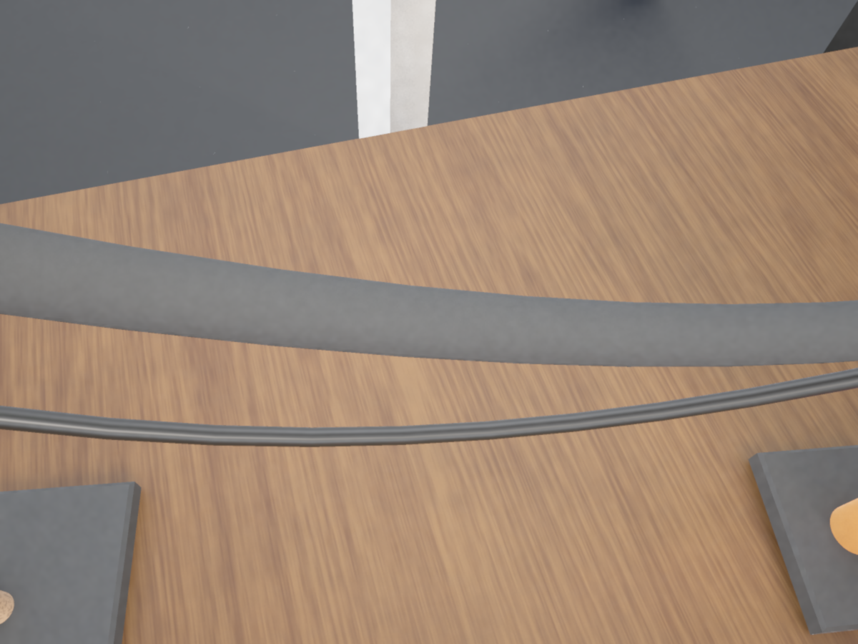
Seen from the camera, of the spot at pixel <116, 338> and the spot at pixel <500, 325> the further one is the spot at pixel <116, 338>.
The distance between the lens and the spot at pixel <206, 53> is 171.5 cm.
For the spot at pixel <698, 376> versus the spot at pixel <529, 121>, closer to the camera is the spot at pixel <698, 376>.
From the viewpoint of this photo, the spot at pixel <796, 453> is 37.9 cm away.
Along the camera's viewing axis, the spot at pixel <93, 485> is 34.9 cm out.
